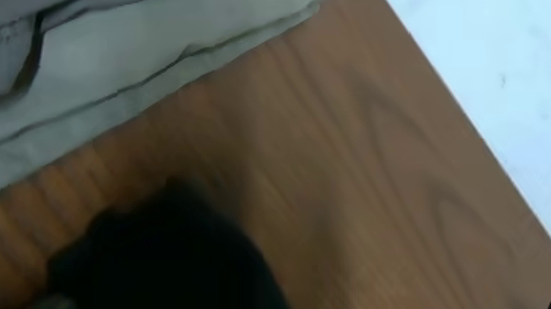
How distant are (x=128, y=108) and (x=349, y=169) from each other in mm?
138

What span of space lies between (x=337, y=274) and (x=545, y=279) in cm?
23.1

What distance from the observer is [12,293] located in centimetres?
18.1

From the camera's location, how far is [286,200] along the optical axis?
0.875 ft

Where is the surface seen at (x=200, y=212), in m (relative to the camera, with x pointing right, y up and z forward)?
(-0.034, -0.027, 0.233)

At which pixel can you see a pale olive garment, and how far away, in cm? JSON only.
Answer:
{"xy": [206, 8], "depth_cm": 25.3}

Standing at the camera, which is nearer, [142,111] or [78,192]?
[78,192]

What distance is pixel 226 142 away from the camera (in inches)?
10.12

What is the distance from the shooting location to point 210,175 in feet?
0.803

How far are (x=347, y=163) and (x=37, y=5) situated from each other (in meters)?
0.186

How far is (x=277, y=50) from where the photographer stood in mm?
302

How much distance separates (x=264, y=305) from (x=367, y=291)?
7.3cm

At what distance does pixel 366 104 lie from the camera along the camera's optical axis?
13.18 inches

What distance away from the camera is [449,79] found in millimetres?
399

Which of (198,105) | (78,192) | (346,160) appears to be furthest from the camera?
(346,160)

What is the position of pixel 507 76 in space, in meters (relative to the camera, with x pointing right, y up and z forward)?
(0.179, 0.060, 0.367)

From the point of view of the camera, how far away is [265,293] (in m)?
0.236

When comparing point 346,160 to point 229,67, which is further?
point 346,160
